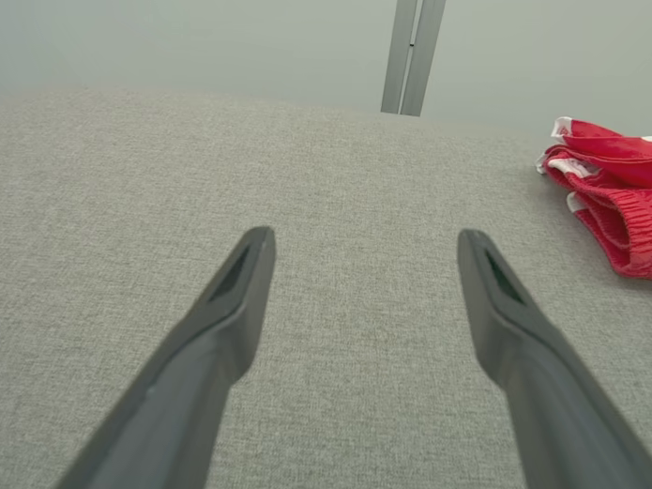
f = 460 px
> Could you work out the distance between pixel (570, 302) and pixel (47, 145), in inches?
15.3
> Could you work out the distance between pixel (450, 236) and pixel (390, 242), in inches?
1.7
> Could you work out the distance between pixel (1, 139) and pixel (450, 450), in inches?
15.6
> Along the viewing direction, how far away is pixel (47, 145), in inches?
14.1
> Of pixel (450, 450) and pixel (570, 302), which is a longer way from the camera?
pixel (570, 302)
